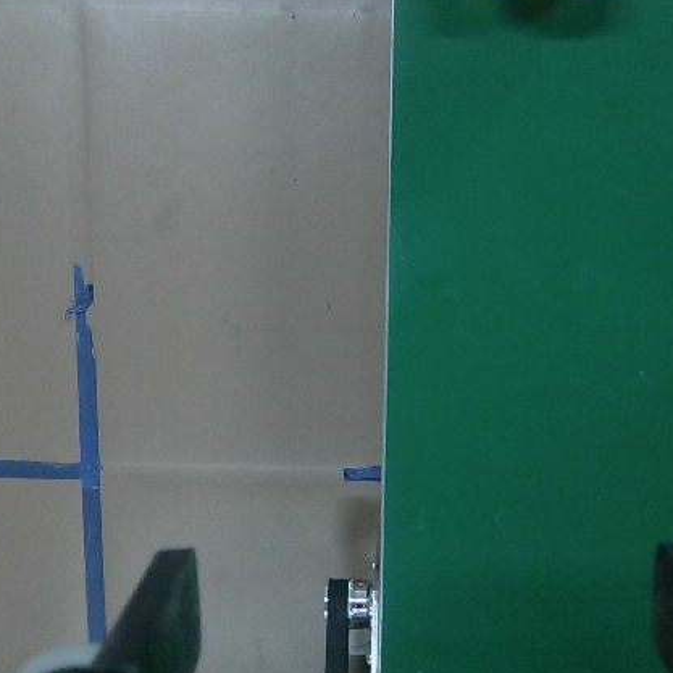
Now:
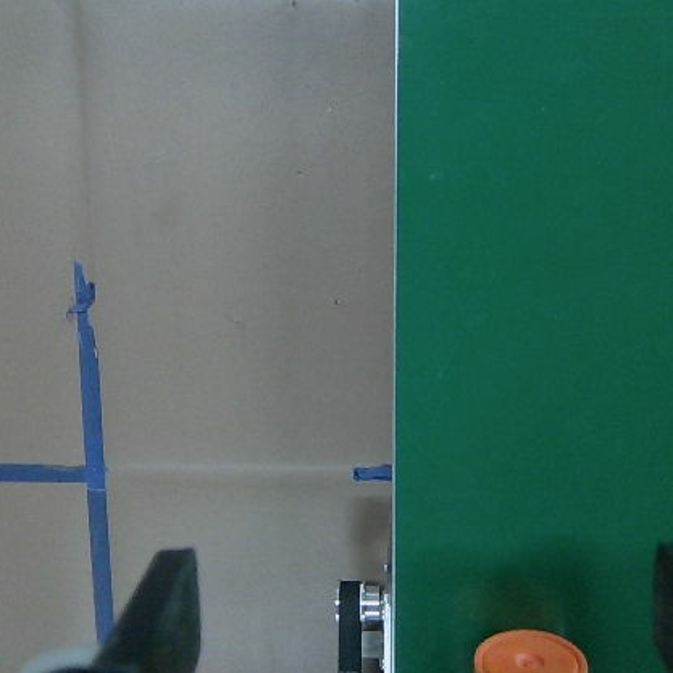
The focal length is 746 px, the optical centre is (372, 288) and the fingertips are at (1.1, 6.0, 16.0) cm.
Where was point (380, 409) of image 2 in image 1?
[370, 411]
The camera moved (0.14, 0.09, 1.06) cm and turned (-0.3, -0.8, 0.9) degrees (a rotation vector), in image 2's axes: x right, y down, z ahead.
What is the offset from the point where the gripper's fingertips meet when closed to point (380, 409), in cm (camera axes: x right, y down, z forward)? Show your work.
In image 1: (370, 411)
Lens distortion: small
With the camera's turn undone = (370, 411) rotated by (0.3, 0.8, -0.9) degrees = (382, 407)
Disparity in x = 382 - 380 = 2 px, too small to triangulate
Depth by eye ≈ 38.7 cm
Right of the camera = (x - centre x) · depth / focal length = (380 - 372) · 38.7 / 746 = 0.4 cm
Down from the camera = (y - centre y) · depth / focal length = (409 - 288) · 38.7 / 746 = 6.3 cm
From the fingertips = (right, down, depth) - fingertips = (0.4, 6.3, 38.7) - (1.1, 6.0, 16.0) = (-0.7, 0.3, 22.7) cm
Is that point where the fingertips would close? no
